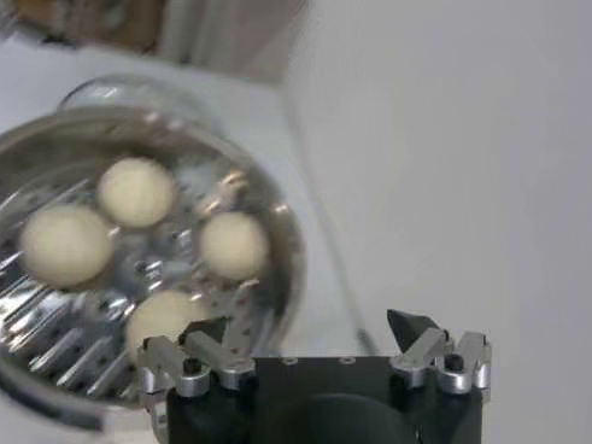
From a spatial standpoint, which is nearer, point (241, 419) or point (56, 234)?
point (241, 419)

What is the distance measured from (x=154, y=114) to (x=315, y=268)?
1.219ft

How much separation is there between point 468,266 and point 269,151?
1.503ft

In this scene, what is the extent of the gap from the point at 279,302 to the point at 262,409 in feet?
0.879

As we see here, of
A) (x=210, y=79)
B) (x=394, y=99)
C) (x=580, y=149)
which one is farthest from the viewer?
(x=210, y=79)

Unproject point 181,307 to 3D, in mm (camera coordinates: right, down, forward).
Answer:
(-99, 73, 339)

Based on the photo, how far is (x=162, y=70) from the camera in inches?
31.34

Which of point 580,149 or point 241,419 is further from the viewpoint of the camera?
point 580,149

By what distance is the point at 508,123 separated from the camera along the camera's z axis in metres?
0.446

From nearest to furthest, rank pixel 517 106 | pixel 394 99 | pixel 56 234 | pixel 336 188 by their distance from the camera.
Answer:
pixel 56 234 < pixel 517 106 < pixel 394 99 < pixel 336 188

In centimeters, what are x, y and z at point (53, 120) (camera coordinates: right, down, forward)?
(-22.5, -9.4, 36.4)

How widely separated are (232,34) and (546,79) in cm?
105.8

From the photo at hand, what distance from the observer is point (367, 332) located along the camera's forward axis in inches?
25.08

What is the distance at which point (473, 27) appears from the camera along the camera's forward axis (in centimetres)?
49.3

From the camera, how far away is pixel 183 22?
1.402m

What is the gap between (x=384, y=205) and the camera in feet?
2.024

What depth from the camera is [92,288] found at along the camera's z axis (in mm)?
365

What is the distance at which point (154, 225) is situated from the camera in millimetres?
418

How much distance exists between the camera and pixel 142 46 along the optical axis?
1.396 m

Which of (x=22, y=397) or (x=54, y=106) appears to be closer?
(x=22, y=397)

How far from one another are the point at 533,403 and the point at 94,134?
0.527m

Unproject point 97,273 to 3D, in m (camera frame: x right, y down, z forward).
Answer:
(-0.182, 0.047, 0.359)

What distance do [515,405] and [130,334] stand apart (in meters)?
0.396
